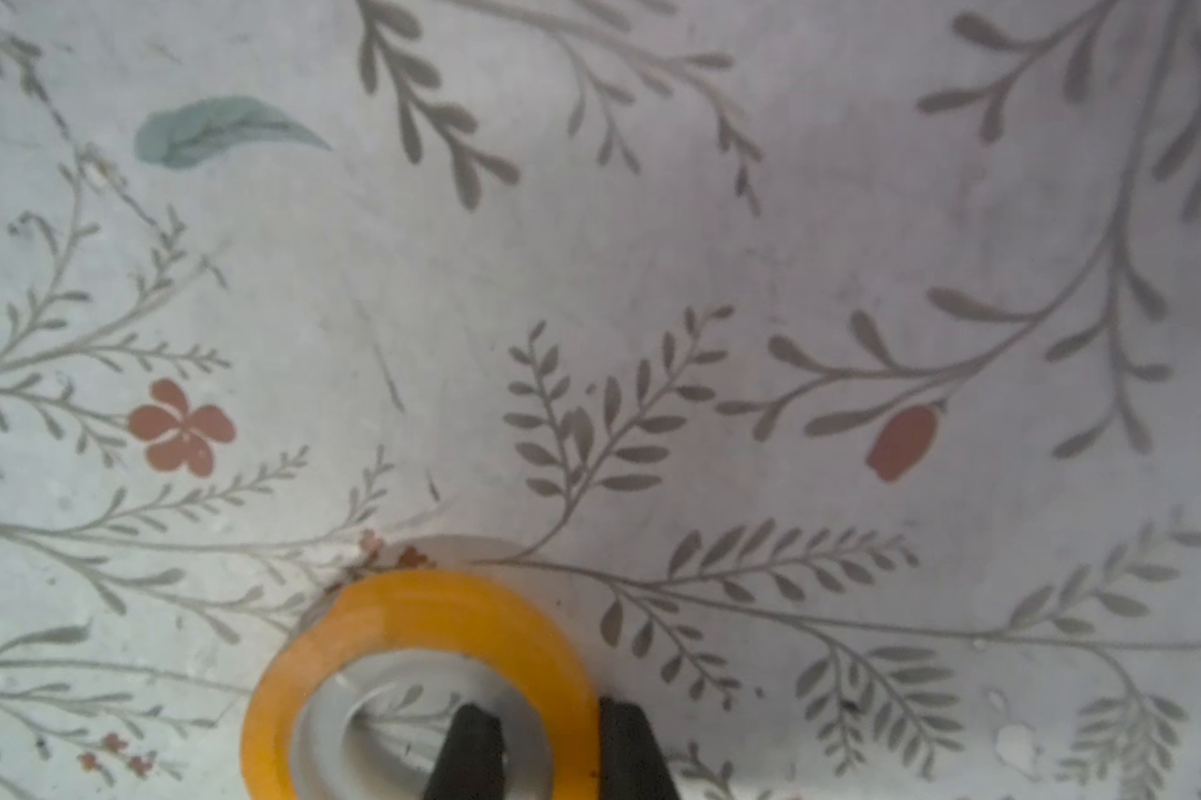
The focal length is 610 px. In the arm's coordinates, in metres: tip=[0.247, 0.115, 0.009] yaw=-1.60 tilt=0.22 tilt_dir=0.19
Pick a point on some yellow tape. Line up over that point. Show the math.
Yellow tape: at (412, 609)
Going straight down, the gripper lands at: (552, 744)
Gap right in the image ≈ -0.021 m
Gap up in the image ≈ 0.022 m
Image right, in the arm's axes = (cos(yaw), sin(yaw)) = (cos(-1.60), sin(-1.60)) = (-0.029, -1.000)
Image up, in the arm's axes = (-sin(yaw), cos(yaw)) = (1.000, -0.029)
Move = gap right * image right + gap up * image up = -0.021 * (-0.029, -1.000) + 0.022 * (1.000, -0.029) = (0.023, 0.020) m
Target = tip + move = (0.247, 0.115) + (0.023, 0.020) = (0.270, 0.135) m
Length of the move = sqrt(0.023^2 + 0.020^2) = 0.030 m
Lined up to begin with (within 0.02 m)? 0.030 >= 0.02, so no
